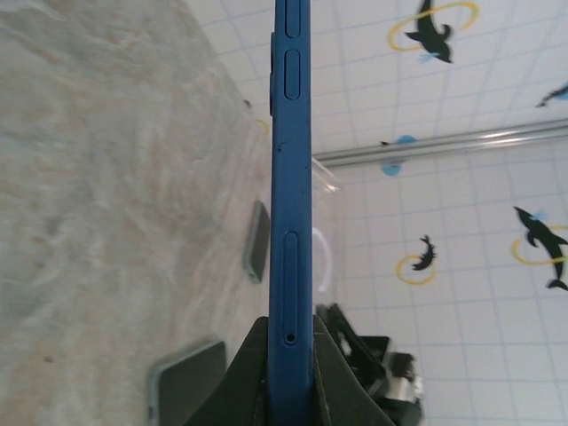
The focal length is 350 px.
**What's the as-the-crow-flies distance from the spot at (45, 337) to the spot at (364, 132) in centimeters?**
Roughly 72.7 cm

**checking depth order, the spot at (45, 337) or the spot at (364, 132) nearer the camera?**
The spot at (45, 337)

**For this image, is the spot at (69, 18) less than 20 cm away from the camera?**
Nope

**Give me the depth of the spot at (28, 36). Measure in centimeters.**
Roughly 24.1 cm

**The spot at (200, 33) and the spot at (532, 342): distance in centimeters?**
Roughly 81.2 cm

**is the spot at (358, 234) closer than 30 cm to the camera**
Nope

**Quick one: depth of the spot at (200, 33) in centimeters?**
Roughly 49.9 cm

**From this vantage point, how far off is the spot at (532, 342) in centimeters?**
Roughly 67.2 cm

